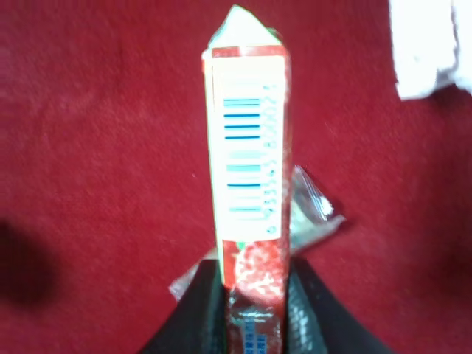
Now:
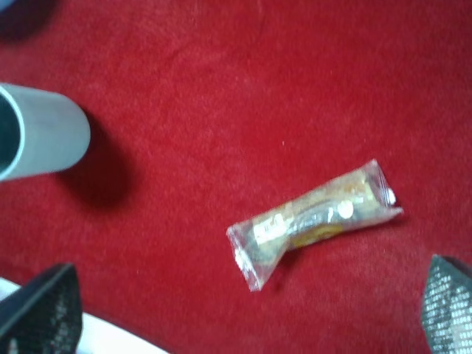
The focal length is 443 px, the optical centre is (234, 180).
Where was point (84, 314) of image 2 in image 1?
out of view
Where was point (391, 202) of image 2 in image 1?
[328, 212]
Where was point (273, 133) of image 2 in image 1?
[179, 167]
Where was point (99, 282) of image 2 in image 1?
out of view
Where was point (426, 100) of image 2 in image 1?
[334, 78]
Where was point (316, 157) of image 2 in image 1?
hidden
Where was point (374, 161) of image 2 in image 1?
[297, 168]
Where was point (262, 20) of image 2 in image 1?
[119, 45]
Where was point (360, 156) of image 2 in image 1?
hidden
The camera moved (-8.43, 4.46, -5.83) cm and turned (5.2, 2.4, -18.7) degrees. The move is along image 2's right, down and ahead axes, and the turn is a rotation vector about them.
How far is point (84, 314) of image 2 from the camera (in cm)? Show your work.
Same point in image 1: out of view, so can't triangulate
Estimated depth ~ 41.4 cm
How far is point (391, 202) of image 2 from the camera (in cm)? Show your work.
Same point in image 1: (328, 212)
Lens distortion: small
Corrected for the turn = (328, 212) rotated by (-5.2, -2.4, 18.7) degrees = (288, 277)
Disparity in x = 288 - 391 = -103 px
Pixels from centre = 288 - 234 = 54 px
Depth = (focal length * move right - pixels from centre * move ahead) / disparity = (443 * (-8.43) - 54 * (-5.83)) / (-103) = (-3734.49 - (-314.82)) / (-103) = -3419.67 / (-103) = 33.2 cm
